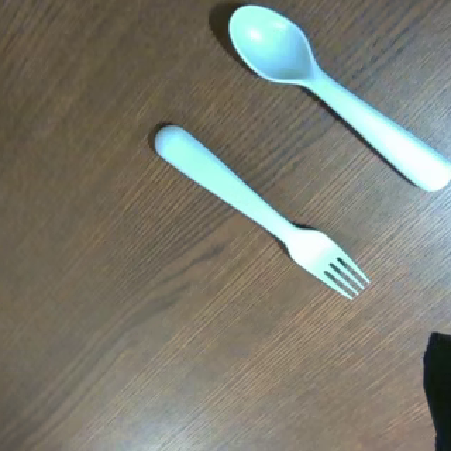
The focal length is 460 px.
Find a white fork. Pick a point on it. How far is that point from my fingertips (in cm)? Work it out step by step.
Where the fingertips would meet: at (178, 363), depth ≈ 9.5 cm
White fork: at (261, 212), depth ≈ 29.0 cm
Ahead = object depth - fingertip depth = 29.0 - 9.5 = 19.5 cm
Right of the fingertips ≈ 5.2 cm
Down from the fingertips ≈ -2.4 cm
Straight-line distance = sqrt(ahead^2 + right^2 + down^2) = sqrt(19.5^2 + 5.2^2 + (-2.4)^2) = 20.3 cm
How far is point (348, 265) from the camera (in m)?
0.297
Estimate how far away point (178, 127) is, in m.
0.285
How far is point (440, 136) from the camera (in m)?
0.272
